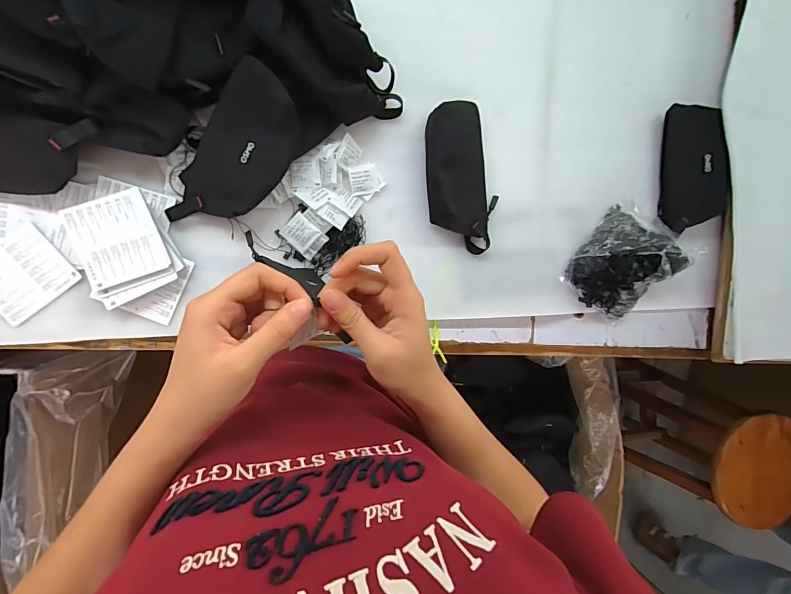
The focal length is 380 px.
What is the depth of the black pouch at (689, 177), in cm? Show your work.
Edge pixels: (687, 104), (680, 234)
True span ~ 20.2 cm
Span in pixels = sqrt((687 - 680)**2 + (234 - 104)**2) = 130 px
Distance from the camera = focal length * true span / span in pixels = 380 * 20.2 / 130 = 59.0 cm
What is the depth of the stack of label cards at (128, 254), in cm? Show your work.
Edge pixels: (98, 183), (143, 295)
True span ~ 15.1 cm
Span in pixels = sqrt((143 - 98)**2 + (295 - 183)**2) = 121 px
Distance from the camera = focal length * true span / span in pixels = 380 * 15.1 / 121 = 47.4 cm
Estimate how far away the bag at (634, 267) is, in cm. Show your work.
Edge pixels: (578, 300), (669, 231)
True span ~ 17.2 cm
Span in pixels = sqrt((669 - 578)**2 + (300 - 231)**2) = 114 px
Distance from the camera = focal length * true span / span in pixels = 380 * 17.2 / 114 = 57.3 cm
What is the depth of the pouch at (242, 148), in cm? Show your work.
Edge pixels: (256, 57), (172, 221)
True span ~ 22.7 cm
Span in pixels = sqrt((256 - 172)**2 + (221 - 57)**2) = 184 px
Distance from the camera = focal length * true span / span in pixels = 380 * 22.7 / 184 = 46.9 cm
